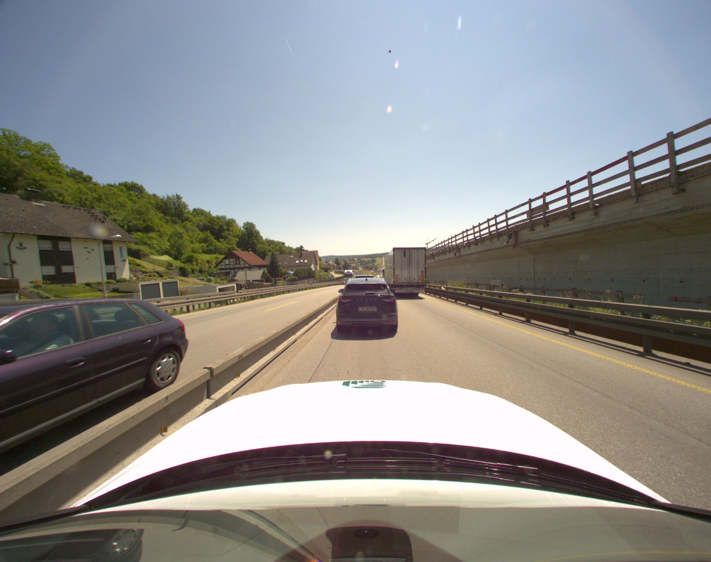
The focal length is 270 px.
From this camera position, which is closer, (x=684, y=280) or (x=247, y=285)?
(x=684, y=280)

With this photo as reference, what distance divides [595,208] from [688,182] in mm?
2954

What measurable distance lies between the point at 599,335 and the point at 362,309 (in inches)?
264

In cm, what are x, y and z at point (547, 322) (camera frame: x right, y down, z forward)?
(678, 154, 963)

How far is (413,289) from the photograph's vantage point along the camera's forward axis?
20.8 metres

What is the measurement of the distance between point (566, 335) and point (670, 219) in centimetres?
516

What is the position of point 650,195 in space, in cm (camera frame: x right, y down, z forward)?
(914, -262, 839)

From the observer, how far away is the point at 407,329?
815cm

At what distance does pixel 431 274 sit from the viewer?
142 ft

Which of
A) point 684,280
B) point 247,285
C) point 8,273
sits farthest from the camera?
point 247,285

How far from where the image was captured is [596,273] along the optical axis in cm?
1170

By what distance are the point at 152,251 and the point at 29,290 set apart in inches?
1484

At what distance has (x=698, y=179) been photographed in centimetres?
715

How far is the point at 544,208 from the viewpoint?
13.0m

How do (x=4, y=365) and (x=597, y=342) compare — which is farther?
(x=597, y=342)

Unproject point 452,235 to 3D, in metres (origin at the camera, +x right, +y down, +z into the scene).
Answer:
(9.57, -4.47, 27.65)

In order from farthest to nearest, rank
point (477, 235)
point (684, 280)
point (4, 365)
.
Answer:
point (477, 235)
point (684, 280)
point (4, 365)

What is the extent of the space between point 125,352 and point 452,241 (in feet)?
90.9

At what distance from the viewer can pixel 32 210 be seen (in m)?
30.8

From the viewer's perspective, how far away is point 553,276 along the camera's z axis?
47.0ft

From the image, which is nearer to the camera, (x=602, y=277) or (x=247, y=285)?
(x=602, y=277)

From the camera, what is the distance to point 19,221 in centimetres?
2808

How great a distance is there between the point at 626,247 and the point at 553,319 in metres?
4.46
